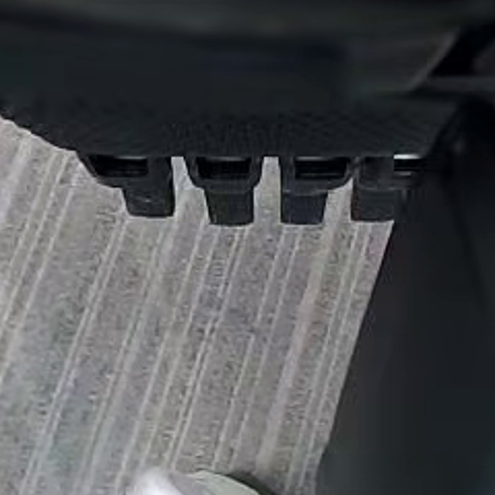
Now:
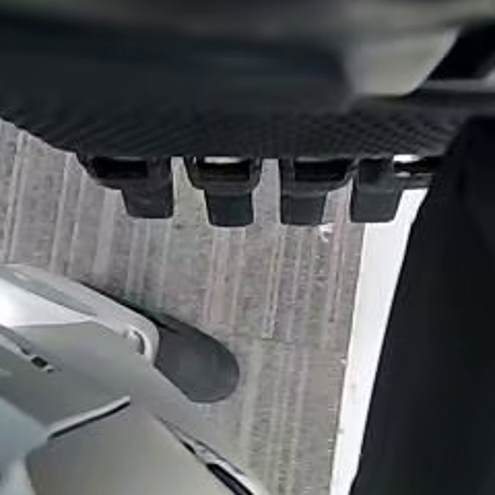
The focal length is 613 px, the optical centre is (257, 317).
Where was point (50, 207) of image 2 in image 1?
[225, 393]
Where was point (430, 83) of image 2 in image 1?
on the gripper
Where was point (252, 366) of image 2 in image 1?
out of view
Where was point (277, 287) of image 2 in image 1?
out of view
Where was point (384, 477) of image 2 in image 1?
on the gripper
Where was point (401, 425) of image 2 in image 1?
on the gripper
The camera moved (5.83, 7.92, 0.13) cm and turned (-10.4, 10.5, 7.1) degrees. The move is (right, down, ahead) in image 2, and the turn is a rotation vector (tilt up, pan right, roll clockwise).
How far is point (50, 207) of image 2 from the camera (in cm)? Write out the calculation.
In image 1: (225, 393)
Lens distortion: small
With the camera's turn undone = (225, 393) rotated by (10.4, -10.5, -7.1) degrees = (114, 292)
Parallax in y = 292 - 207 = 85 px
Pixels from centre = 292 - 317 = -25 px
Depth = (focal length * move down - pixels from centre * move ahead) / parallax = (613 * 7.92 - (-25) * 0.13) / 85 = (4854.96 - (-3.25)) / 85 = 4858.21 / 85 = 57.2 cm
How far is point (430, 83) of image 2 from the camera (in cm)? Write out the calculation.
In image 1: it moves with the camera, so can't triangulate
Estimated depth: about 6.1 cm
